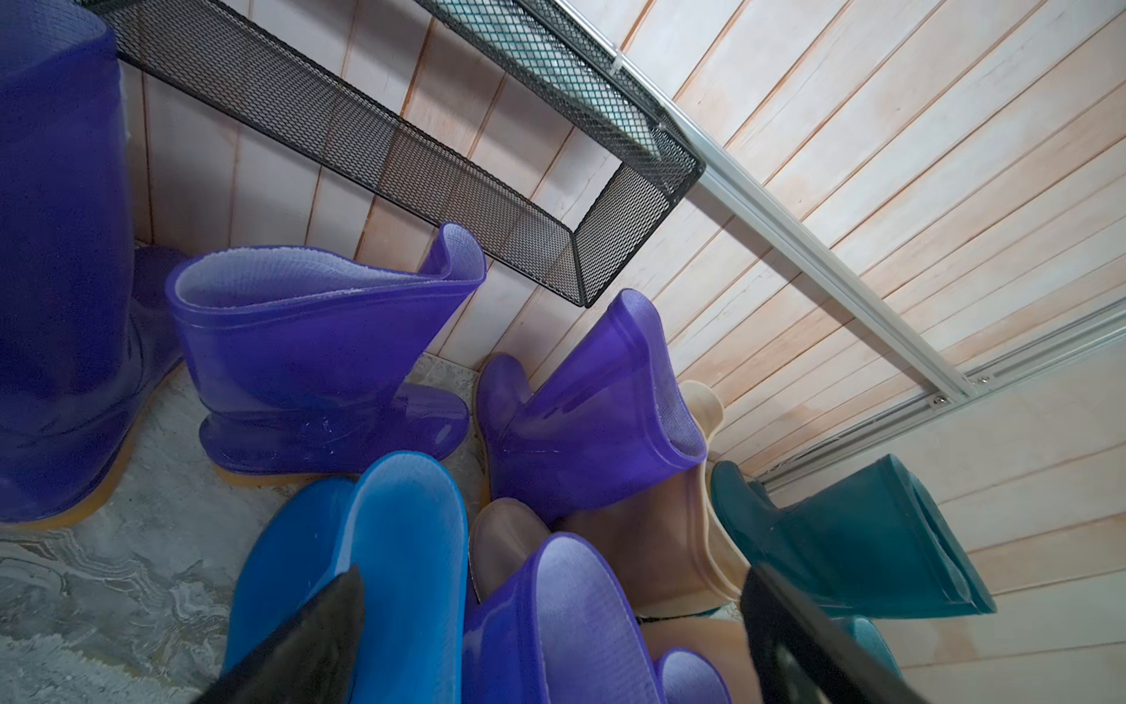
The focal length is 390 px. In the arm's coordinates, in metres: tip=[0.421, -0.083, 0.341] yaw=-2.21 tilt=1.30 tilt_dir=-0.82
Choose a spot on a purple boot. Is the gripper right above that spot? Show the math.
Purple boot: at (584, 441)
Going straight down, the gripper lands at: (453, 637)
Error right in the image ~ 0.114 m
Error up in the image ~ 0.152 m
Image right, in the arm's axes = (cos(yaw), sin(yaw)) = (cos(-2.21), sin(-2.21)) = (-0.597, -0.803)
Image up, in the arm's axes = (-sin(yaw), cos(yaw)) = (0.803, -0.597)
Move = error right * image right + error up * image up = 0.114 * (-0.597, -0.803) + 0.152 * (0.803, -0.597) = (0.054, -0.182) m
New position = tip + move = (0.421, -0.083) + (0.054, -0.182) = (0.475, -0.265) m
Length of the move = sqrt(0.054**2 + (-0.182)**2) = 0.190 m
Lined up (within 0.02 m)? 0.190 >= 0.02, so no
